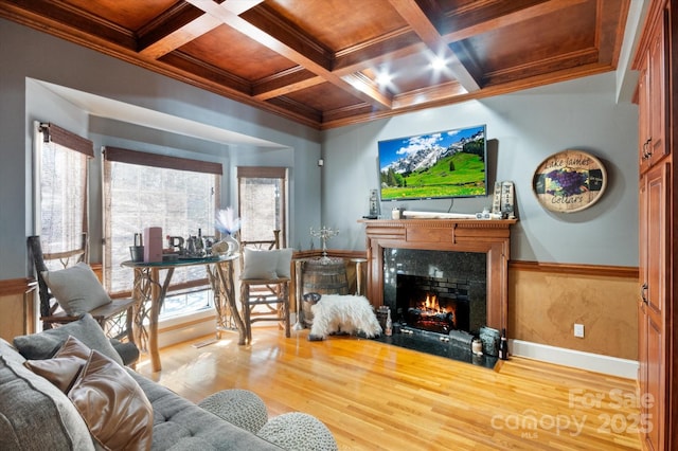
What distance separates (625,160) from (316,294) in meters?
3.26

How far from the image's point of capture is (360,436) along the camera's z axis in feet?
6.59

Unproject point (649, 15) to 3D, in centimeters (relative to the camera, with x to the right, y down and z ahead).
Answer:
(159, -108, 166)

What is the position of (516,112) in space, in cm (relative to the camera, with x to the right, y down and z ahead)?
(179, -114, 327)

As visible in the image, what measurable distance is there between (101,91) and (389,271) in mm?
3337

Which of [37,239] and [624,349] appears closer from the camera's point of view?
[37,239]

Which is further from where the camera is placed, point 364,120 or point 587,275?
point 364,120

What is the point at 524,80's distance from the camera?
10.4 ft

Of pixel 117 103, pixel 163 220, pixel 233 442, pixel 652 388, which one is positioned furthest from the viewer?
pixel 163 220

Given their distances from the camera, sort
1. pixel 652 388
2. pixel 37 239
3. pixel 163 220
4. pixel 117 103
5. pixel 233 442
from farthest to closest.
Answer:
pixel 163 220 → pixel 117 103 → pixel 37 239 → pixel 652 388 → pixel 233 442

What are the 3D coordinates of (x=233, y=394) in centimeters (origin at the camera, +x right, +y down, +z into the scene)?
(-49, 79, 152)

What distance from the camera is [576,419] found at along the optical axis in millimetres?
2211

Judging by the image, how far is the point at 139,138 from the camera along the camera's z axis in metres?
3.55

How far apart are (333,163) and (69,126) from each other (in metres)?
2.91

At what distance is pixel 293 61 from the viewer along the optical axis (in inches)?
118

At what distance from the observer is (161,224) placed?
3734 millimetres

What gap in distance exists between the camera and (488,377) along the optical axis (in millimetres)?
2803

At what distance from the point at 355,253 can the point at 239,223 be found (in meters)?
1.59

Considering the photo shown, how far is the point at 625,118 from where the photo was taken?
9.14 feet

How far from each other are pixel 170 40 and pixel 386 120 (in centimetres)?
251

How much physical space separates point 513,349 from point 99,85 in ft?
14.5

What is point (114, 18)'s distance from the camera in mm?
2449

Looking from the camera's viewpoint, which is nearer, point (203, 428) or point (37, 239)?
point (203, 428)
